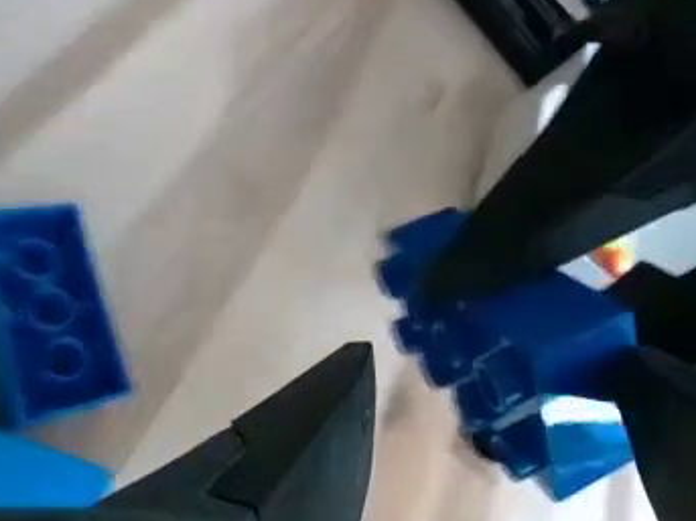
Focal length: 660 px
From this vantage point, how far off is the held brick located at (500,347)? 10.8 cm
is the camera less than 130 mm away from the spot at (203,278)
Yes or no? no
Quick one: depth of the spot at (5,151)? 23.5 cm
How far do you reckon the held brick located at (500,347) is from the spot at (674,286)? 8.1 cm
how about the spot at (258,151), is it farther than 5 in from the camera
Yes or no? yes
